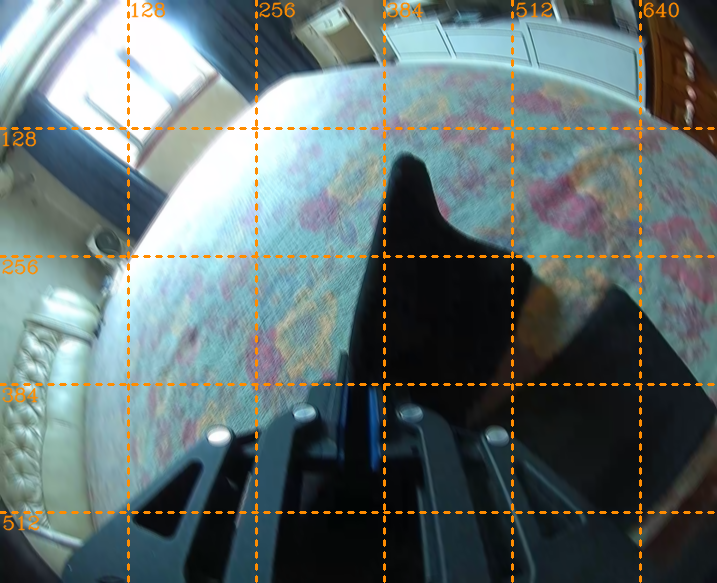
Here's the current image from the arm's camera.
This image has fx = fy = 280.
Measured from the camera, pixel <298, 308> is 26.0 cm away.
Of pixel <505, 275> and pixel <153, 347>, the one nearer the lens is pixel <505, 275>.
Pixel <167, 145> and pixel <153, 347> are 296.8 cm apart.
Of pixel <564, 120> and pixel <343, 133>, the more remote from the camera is pixel <343, 133>.
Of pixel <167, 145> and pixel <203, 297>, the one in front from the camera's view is pixel <203, 297>.
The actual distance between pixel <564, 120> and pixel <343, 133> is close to 32.0 cm.
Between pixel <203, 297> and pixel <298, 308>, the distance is 22.6 cm.
